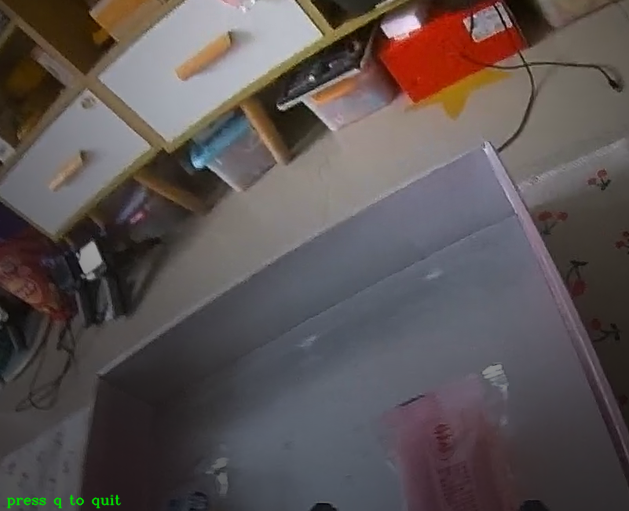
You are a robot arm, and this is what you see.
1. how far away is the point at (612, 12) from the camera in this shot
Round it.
Its depth is about 84 centimeters.
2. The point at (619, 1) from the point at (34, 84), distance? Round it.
I'd say 114 centimeters.
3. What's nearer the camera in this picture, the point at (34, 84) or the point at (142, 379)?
The point at (142, 379), I think.
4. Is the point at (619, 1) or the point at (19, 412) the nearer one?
The point at (619, 1), by the look of it.
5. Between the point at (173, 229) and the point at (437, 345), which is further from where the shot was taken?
Farther: the point at (173, 229)
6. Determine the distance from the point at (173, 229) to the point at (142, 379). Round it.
About 102 centimeters apart.
